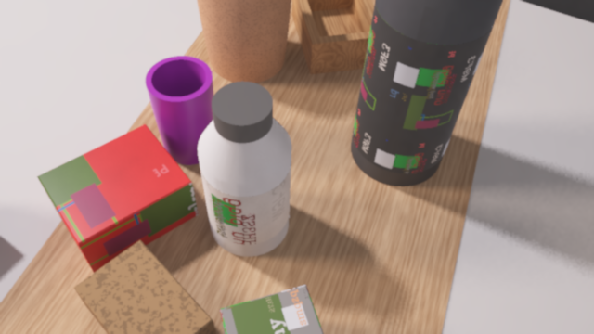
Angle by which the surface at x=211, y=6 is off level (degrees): 88°
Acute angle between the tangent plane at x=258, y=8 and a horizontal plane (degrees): 89°
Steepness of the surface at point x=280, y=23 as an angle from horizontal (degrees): 87°
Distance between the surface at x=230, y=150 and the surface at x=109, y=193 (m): 0.092 meters
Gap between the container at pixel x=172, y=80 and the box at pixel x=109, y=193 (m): 0.007 meters
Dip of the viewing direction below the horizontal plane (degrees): 52°
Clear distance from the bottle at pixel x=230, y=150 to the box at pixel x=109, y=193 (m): 0.008 meters
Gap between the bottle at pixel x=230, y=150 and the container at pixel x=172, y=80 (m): 0.032 meters
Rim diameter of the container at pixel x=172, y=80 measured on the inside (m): 0.034 meters
